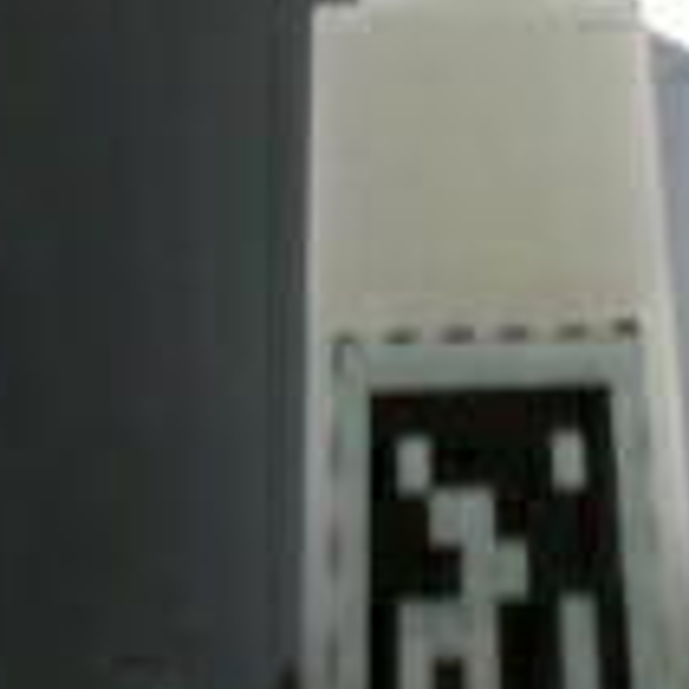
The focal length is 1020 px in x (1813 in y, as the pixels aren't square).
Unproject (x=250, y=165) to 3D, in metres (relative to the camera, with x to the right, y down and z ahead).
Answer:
(-0.026, -0.028, 0.289)

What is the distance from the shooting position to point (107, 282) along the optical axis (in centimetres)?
31.5

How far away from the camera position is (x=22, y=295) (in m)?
0.321

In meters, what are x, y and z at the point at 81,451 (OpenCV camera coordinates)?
(-0.087, 0.020, 0.353)

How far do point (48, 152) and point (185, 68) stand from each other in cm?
4.5

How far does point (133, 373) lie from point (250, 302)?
0.147 feet

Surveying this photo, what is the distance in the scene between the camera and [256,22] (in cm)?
26.6

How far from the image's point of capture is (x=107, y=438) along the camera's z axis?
13.74 inches

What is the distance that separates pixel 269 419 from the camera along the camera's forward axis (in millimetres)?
338

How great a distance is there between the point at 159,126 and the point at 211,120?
0.048 ft

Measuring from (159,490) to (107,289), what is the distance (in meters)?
0.058

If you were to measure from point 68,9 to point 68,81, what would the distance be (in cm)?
1.4

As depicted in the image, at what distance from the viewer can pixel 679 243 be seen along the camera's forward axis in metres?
0.288

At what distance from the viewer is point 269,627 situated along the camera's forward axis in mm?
393

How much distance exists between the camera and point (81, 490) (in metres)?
0.364

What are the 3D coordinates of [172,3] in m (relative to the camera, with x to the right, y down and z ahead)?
(-0.044, -0.049, 0.266)

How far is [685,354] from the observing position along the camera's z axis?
30.8cm
